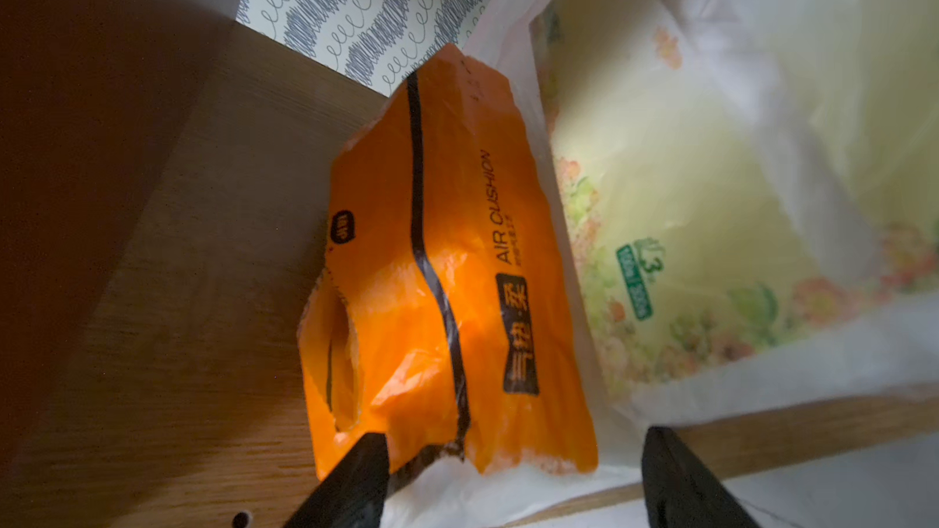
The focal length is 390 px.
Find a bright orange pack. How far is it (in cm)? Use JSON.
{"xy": [437, 352], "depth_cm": 9.9}
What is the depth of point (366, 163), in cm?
13.5
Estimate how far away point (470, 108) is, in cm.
13.4
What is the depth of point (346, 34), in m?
0.380
